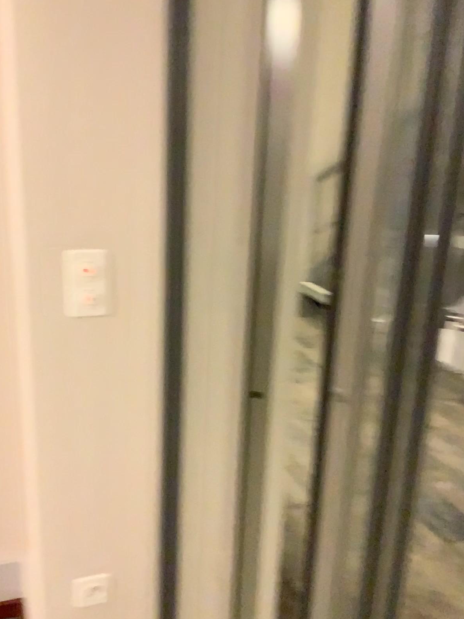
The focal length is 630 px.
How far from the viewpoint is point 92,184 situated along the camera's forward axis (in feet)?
4.17

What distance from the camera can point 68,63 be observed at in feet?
3.92

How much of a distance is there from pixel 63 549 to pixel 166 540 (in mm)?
253

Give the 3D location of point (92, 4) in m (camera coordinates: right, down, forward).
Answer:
(-0.26, -0.57, 1.17)

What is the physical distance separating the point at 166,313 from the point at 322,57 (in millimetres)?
619

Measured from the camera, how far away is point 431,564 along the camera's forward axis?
2.29m

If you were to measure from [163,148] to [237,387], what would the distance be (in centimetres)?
57

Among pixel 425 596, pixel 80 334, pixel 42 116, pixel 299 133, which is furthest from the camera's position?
pixel 425 596

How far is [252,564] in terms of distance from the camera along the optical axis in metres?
1.06

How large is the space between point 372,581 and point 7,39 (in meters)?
1.72

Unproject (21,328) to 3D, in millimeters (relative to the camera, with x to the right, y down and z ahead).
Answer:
(-434, 39, 1288)

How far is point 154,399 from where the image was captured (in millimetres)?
1463

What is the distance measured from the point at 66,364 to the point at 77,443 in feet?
0.65

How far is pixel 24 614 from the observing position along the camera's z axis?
153 cm

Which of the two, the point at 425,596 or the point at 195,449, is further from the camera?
the point at 425,596

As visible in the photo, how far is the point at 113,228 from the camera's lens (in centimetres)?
131

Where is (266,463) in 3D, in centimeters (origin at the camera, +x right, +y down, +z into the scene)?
(6, 25, 100)

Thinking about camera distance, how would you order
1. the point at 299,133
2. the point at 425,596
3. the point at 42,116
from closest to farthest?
the point at 299,133 → the point at 42,116 → the point at 425,596

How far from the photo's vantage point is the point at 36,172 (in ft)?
4.33

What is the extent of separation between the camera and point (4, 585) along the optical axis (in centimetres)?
191

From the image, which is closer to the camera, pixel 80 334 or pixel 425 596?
pixel 80 334

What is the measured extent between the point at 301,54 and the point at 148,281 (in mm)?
692
